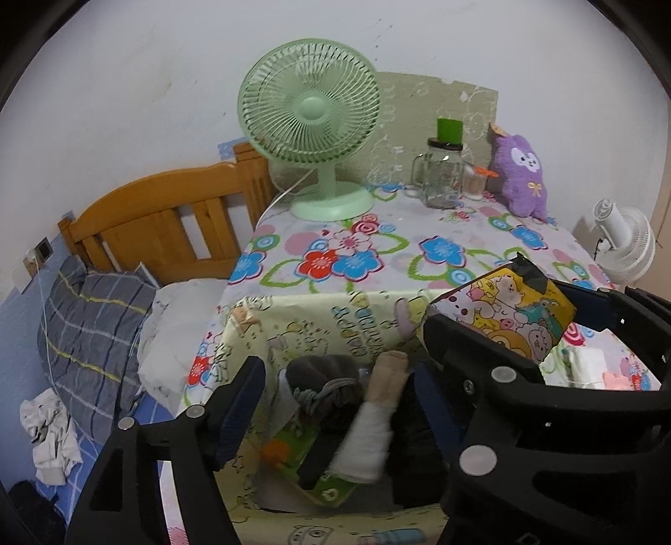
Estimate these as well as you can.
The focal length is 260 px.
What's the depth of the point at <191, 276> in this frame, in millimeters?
738 millimetres from the camera.

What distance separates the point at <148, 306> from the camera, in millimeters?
Roughly 599 millimetres from the viewpoint.

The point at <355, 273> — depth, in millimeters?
Looks like 347 millimetres.

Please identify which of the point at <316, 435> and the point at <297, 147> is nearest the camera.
The point at <316, 435>, it seems.

